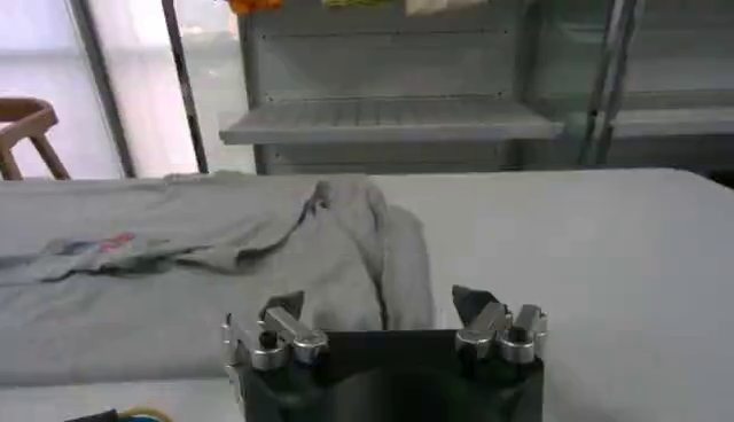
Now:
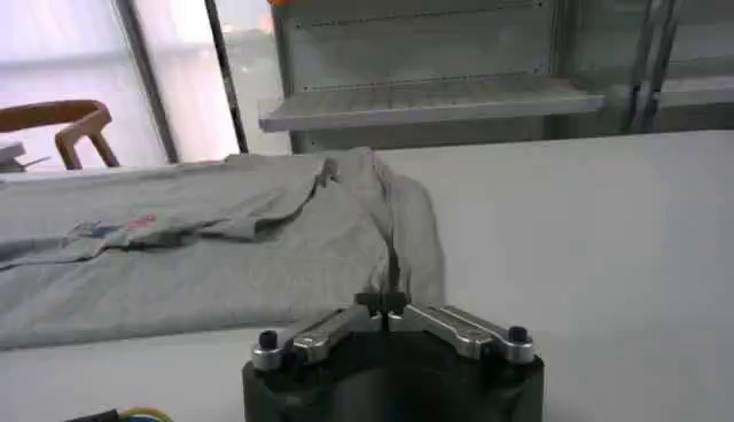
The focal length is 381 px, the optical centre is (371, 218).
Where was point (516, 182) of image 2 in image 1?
[482, 216]
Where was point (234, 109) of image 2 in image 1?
[191, 116]
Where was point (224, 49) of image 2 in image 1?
[182, 56]
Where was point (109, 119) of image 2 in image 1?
[55, 121]
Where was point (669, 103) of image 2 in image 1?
[622, 134]
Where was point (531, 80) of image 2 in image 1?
[496, 104]
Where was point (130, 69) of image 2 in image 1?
[81, 68]
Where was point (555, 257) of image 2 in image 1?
[522, 305]
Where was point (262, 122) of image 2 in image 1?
[223, 133]
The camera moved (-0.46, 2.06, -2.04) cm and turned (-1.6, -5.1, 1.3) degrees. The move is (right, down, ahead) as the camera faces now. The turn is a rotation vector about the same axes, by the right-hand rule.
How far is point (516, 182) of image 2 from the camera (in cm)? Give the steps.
Match in image 1: (482, 216)
Lens distortion: small
Corrected for the turn = (482, 216) rotated by (1.6, 5.1, -1.3) degrees = (520, 202)
Parallax in y = 202 - 182 = 20 px
Pixels from centre = 202 - 218 = -16 px
Depth = (focal length * move down - pixels from centre * move ahead) / parallax = (381 * 2.06 - (-16) * (-2.04)) / 20 = (784.86 - 32.64) / 20 = 752.22 / 20 = 37.6 cm
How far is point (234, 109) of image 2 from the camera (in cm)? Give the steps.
Match in image 1: (191, 116)
Lens distortion: small
Corrected for the turn = (191, 116) rotated by (1.6, 5.1, -1.3) degrees = (227, 112)
Parallax in x = 227 - 234 = -7 px, too small to triangulate
Depth ~ 92.3 cm
